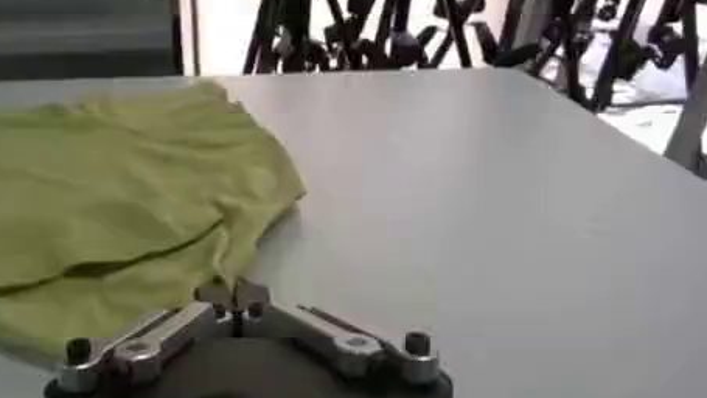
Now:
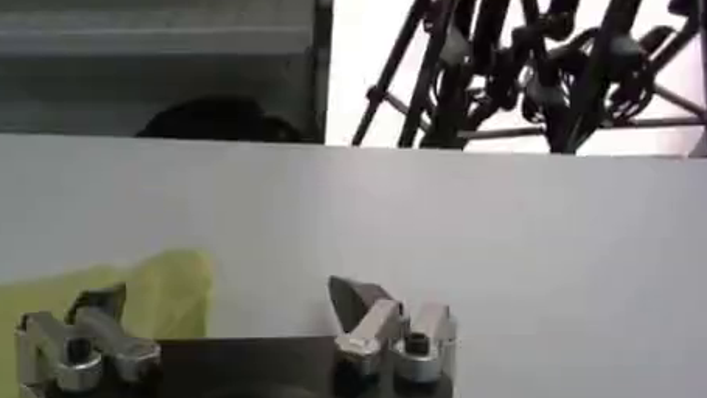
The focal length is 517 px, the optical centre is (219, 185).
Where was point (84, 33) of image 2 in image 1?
out of view
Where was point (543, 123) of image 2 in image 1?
hidden
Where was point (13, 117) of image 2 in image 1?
out of view
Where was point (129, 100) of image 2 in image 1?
hidden
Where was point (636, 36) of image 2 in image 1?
[413, 32]
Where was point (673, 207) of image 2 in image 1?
[317, 90]
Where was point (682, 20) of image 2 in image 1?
[445, 22]
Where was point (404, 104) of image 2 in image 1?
hidden
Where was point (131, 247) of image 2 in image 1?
[32, 122]
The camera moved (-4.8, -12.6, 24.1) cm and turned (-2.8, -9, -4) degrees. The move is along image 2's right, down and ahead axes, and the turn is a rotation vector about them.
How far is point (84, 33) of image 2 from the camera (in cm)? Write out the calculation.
Match in image 1: out of view, so can't triangulate
Depth ~ 84.6 cm
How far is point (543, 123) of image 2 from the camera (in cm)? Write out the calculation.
Match in image 1: hidden, so can't triangulate
Depth ~ 96.9 cm
